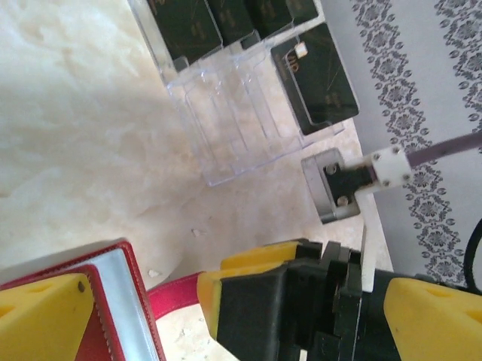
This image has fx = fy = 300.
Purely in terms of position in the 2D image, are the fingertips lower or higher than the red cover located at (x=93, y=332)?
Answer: In the 2D image, the fingertips appear higher than the red cover located at (x=93, y=332).
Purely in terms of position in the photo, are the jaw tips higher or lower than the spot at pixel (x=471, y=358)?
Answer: The jaw tips are higher in the photo.
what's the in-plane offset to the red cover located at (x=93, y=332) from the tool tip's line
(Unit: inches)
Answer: Lining the jaws up with the red cover requires a translation of 3.4 inches to the left and 3.3 inches down.
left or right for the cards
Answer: For alignment with the cards, the direction of travel is right.
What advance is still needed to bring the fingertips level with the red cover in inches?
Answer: The approach-axis offset between the TCP and the red cover is 1.8 inches.
